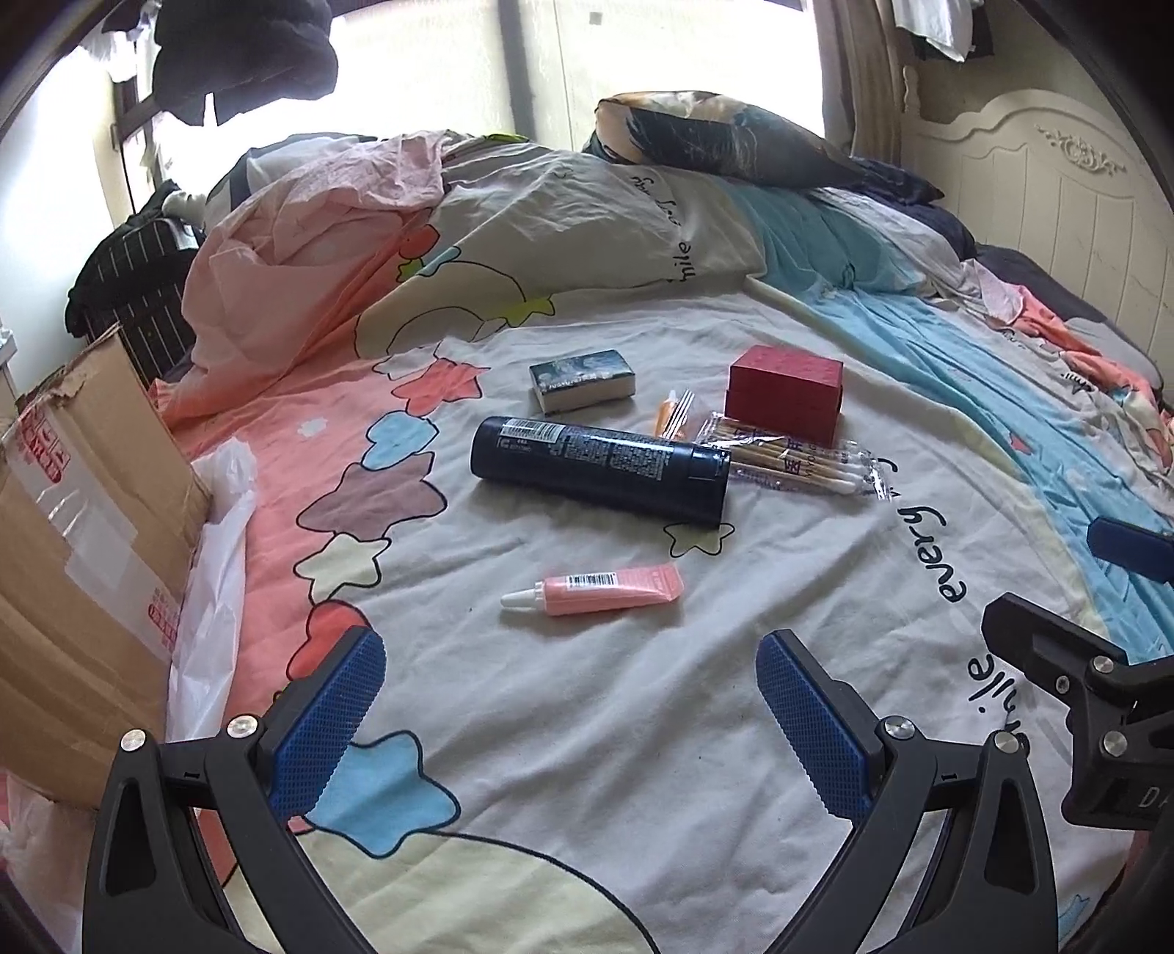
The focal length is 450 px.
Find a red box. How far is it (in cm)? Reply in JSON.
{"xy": [780, 389], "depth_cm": 23.4}
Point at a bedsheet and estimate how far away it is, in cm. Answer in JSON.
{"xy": [580, 783], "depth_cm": 13.5}
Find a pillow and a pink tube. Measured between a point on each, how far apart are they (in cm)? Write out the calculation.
Pillow: pixel (695, 130), depth: about 42.5 cm
Pink tube: pixel (642, 584), depth: about 18.3 cm
Difference across the image: about 53.8 cm
Depth difference = 42.5 - 18.3 = 24.2 cm
Total distance = sqrt(difference across the image^2 + depth difference^2) = sqrt(53.8^2 + 24.2^2) = 59.0 cm
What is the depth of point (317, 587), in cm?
20.6
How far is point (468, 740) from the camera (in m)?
0.150
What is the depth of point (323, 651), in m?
0.179
